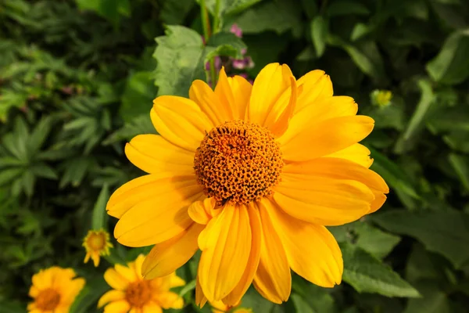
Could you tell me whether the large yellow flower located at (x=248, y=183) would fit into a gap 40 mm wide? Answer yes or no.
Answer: no
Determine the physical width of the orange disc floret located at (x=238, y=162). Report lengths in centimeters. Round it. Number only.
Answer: 2
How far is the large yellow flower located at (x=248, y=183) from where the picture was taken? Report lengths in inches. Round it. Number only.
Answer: 6
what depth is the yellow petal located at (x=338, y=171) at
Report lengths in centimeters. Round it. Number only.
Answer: 15
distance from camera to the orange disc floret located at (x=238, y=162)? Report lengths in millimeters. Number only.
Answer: 151
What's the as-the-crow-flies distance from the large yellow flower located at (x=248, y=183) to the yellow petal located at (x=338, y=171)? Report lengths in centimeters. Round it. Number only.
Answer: 2
